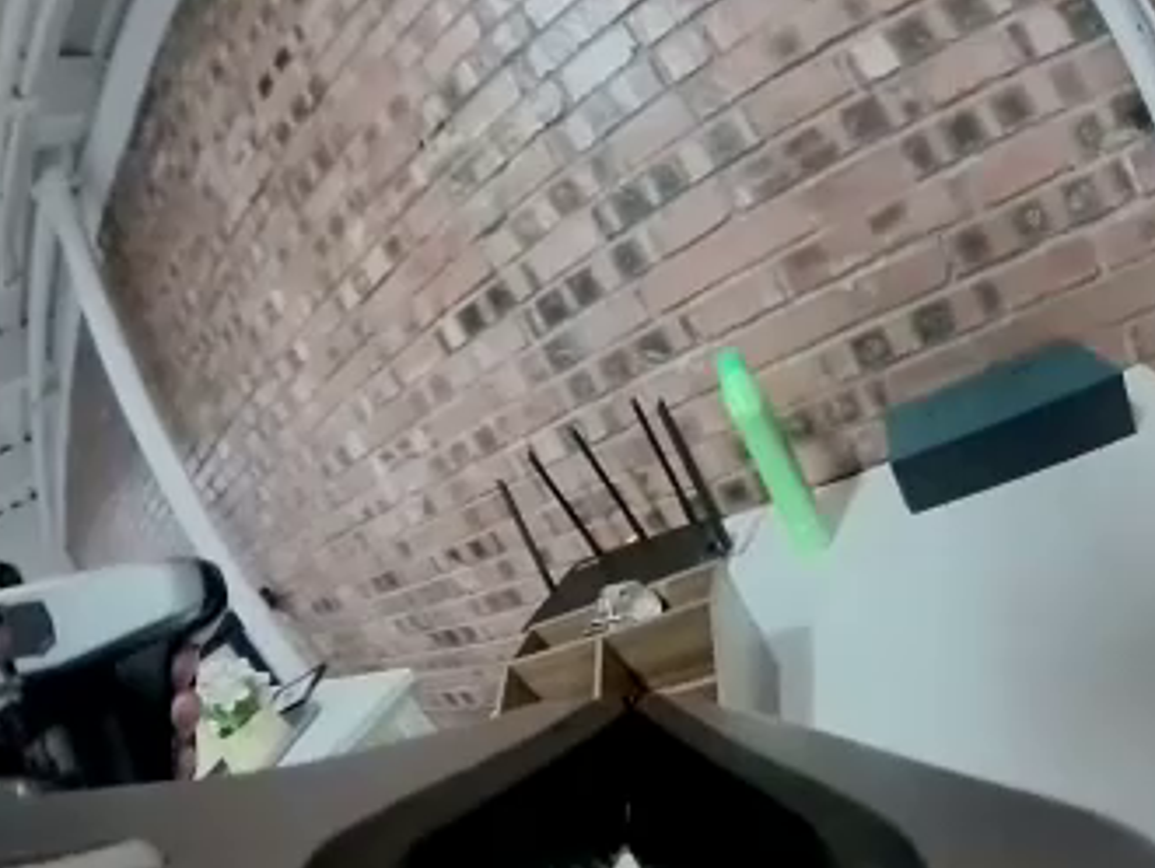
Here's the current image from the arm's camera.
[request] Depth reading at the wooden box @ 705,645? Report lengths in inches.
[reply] About 14.6 inches
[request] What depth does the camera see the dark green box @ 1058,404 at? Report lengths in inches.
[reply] About 16.5 inches
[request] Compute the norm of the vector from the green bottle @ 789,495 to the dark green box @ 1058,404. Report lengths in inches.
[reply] About 11.0 inches
